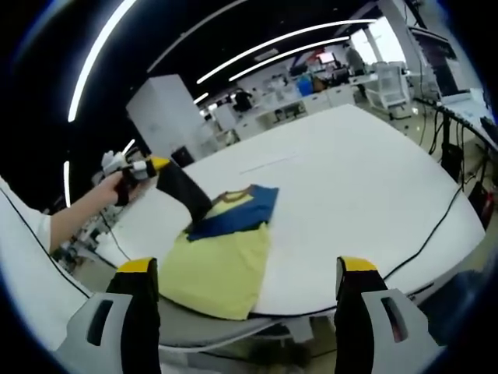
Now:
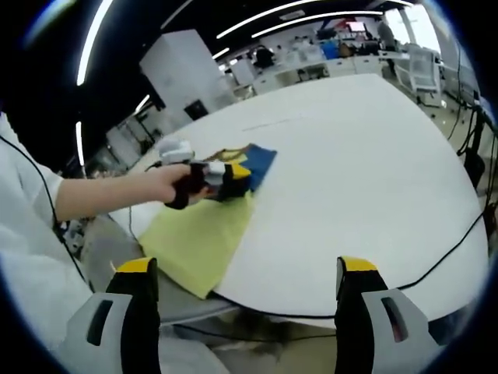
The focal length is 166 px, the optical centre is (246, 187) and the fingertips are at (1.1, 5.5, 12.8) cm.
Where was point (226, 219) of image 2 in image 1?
[246, 250]
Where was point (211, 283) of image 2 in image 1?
[246, 306]
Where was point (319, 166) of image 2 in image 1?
[318, 194]
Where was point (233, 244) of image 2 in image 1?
[259, 269]
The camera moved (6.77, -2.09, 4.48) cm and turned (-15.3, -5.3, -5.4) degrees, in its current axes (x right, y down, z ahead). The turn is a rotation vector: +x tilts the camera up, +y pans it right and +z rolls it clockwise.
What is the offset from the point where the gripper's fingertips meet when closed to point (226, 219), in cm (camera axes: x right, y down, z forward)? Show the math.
Match in image 1: (246, 250)
Lens distortion: small
Without the rotation = (246, 250) rotated by (15.3, 5.3, 5.4) degrees = (257, 204)
Shift in x = 257 - 226 = 31 px
Pixels from centre = 257 - 246 = 11 px
Depth = (focal length · move right - pixels from centre · move ahead) / shift = (166 · 6.77 - 11 · 4.48) / 31 = (1123.82 - 49.28) / 31 = 1074.54 / 31 = 34.7 cm
Right of the camera ≈ -4.3 cm
Down from the camera ≈ 6.8 cm
Offset = (right, down, depth) - fingertips = (-4.3, 6.8, 34.7) - (1.1, 5.5, 12.8) = (-5.4, 1.3, 21.9) cm
If I closed now, would that point be between the fingertips? no
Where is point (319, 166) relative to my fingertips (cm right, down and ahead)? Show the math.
Match in image 1: (318, 194)
Lens distortion: small
Without the rotation = (318, 194) rotated by (15.3, 5.3, 5.4) degrees = (340, 156)
Shift in x = 340 - 319 = 21 px
Pixels from centre = 340 - 246 = 94 px
Depth = (focal length · move right - pixels from centre · move ahead) / shift = (166 · 6.77 - 94 · 4.48) / 21 = (1123.82 - 421.12) / 21 = 702.7 / 21 = 33.5 cm
Right of the camera ≈ 16.0 cm
Down from the camera ≈ -4.6 cm
Offset = (right, down, depth) - fingertips = (16.0, -4.6, 33.5) - (1.1, 5.5, 12.8) = (14.9, -10.1, 20.7) cm
If I closed now, would that point be between the fingertips? no
